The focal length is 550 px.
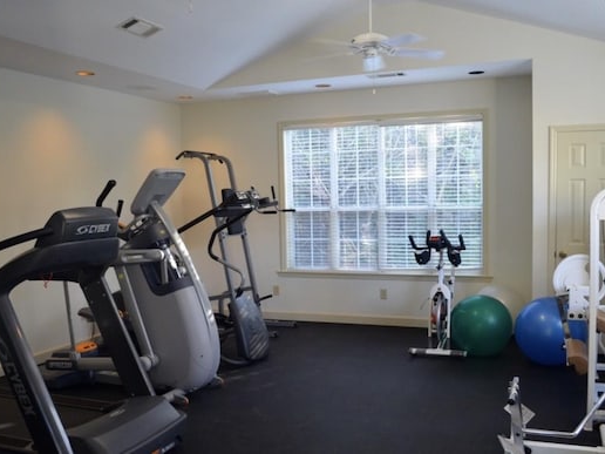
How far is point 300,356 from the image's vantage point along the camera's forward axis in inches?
197

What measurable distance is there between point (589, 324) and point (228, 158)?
399 cm

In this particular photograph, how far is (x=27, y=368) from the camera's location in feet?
7.55

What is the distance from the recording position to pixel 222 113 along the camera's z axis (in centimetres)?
650

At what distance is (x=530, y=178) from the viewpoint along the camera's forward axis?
5412 millimetres

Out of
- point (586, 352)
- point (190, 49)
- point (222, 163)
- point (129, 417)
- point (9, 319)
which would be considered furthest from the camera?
point (222, 163)

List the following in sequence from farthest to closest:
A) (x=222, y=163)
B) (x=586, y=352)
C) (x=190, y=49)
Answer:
(x=222, y=163)
(x=190, y=49)
(x=586, y=352)

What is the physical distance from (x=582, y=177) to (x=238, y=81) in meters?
3.36

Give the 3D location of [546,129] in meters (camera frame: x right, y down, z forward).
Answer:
(2.12, -0.84, 4.79)

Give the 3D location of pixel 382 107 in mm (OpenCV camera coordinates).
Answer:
(855, -1273, 5889)

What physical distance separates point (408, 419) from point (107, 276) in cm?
338

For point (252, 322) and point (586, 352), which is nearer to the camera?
point (586, 352)

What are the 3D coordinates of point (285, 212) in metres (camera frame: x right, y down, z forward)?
(-0.20, -0.16, 6.39)

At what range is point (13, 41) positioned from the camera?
3.75 m

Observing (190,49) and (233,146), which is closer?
(190,49)

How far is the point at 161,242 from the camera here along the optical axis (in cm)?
402

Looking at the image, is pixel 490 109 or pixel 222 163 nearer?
pixel 490 109

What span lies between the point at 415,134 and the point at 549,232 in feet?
5.61

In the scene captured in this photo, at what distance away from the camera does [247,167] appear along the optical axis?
254 inches

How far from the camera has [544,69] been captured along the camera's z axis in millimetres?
4745

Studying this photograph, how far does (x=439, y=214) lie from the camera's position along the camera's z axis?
19.1ft

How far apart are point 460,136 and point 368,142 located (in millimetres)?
962

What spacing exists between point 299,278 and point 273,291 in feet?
1.18
